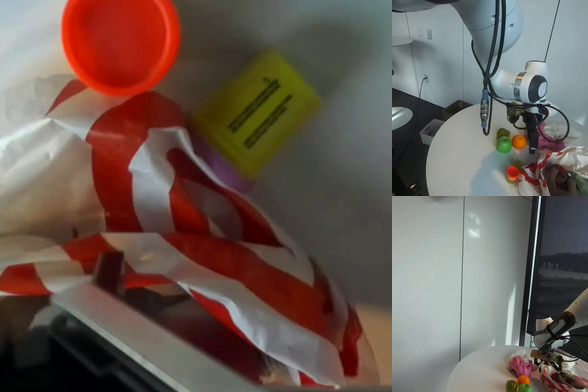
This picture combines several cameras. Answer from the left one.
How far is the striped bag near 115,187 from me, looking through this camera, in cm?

Around 26.2 cm.

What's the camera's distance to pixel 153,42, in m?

I'd say 0.221 m.

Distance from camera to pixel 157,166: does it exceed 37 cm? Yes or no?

no

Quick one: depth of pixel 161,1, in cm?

It's about 21.2 cm away.

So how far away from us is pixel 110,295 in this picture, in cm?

The camera is 12.1 cm from pixel 110,295.

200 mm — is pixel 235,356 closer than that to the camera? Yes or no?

no

